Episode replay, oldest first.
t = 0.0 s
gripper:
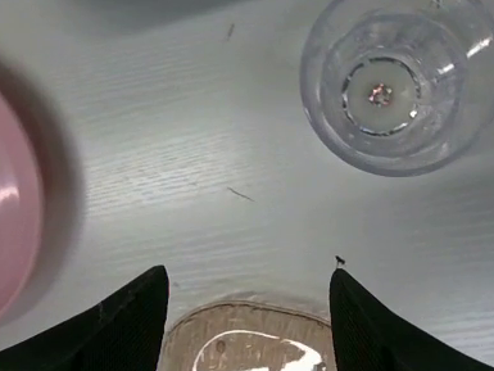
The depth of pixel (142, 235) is 32.2 centimeters.
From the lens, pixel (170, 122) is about 31.4 centimeters away.
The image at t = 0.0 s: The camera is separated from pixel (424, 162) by 29.1 centimeters.
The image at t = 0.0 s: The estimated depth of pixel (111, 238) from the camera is 32.5 centimeters.
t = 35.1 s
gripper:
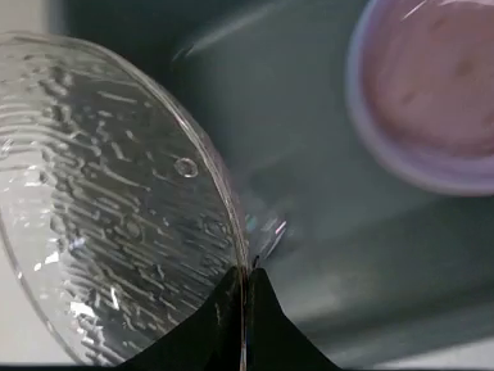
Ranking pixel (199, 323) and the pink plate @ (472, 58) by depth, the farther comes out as the pink plate @ (472, 58).
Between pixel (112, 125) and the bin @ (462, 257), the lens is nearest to pixel (112, 125).
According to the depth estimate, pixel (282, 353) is 8.3 centimeters from the camera.
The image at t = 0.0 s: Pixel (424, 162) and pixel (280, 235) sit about 9.5 centimeters from each other.
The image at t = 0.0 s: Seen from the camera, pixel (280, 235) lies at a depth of 30.8 centimeters.
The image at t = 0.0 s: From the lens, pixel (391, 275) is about 29.8 centimeters away.
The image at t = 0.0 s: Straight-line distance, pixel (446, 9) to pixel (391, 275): 15.6 centimeters.
